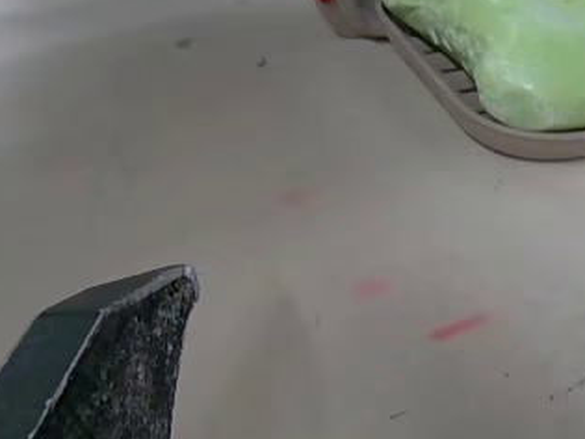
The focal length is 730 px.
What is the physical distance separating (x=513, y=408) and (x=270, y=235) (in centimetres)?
6.2

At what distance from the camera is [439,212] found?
151 mm

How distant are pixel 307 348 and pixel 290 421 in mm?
15

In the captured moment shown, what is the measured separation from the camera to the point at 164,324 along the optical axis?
0.09 m

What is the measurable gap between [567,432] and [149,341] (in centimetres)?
6.2

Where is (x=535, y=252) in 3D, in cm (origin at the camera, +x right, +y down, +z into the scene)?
(4.8, 0.6, 13.8)

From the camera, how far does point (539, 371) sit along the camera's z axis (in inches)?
4.49

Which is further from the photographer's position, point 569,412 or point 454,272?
point 454,272

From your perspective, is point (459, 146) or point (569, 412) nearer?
point (569, 412)

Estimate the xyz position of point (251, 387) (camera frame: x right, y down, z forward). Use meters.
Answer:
(-0.006, 0.027, 0.118)

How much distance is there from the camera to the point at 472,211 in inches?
5.92

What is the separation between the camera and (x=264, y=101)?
0.20 m

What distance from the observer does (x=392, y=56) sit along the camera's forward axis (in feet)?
0.72

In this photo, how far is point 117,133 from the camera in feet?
0.62

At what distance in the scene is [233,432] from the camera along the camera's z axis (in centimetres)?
11.1

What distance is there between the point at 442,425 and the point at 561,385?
0.068 feet

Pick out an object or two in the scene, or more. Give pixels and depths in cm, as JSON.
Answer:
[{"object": "soap bar", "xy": [530, 28], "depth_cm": 16.3}]

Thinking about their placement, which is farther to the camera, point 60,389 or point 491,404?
point 491,404
